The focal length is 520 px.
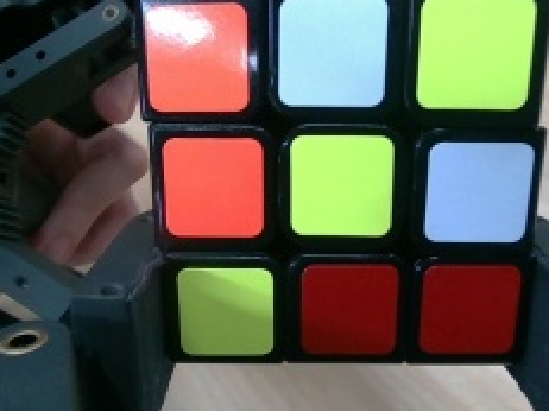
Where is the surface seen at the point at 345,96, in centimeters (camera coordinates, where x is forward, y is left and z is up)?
(7.4, -1.0, 1.6)

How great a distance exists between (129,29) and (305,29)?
0.342 feet

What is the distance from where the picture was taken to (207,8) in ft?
0.238

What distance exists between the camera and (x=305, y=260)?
0.079 metres

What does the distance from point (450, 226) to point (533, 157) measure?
0.016m

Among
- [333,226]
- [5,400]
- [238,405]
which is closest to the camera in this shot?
[5,400]

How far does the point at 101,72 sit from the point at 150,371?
115mm

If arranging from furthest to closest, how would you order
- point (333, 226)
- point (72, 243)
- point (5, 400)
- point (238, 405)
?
point (238, 405)
point (72, 243)
point (333, 226)
point (5, 400)

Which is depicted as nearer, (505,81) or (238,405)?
(505,81)

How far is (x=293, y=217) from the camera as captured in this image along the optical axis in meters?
0.079

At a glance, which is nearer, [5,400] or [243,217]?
[5,400]

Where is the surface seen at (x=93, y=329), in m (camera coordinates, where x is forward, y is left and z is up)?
(0.068, 0.024, -0.016)

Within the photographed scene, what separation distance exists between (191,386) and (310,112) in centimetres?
19.3

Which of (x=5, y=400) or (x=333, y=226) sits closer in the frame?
(x=5, y=400)

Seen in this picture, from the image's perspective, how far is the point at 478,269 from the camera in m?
0.079

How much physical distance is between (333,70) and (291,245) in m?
0.027

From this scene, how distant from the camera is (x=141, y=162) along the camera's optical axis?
205 mm

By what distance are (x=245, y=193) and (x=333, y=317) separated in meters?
0.024

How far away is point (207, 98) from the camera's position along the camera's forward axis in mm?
75

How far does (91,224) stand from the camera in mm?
202

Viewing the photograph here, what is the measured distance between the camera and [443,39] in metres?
0.071

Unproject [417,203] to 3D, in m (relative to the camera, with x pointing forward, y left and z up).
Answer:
(0.077, -0.021, 0.000)

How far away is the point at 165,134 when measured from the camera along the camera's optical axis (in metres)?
0.077
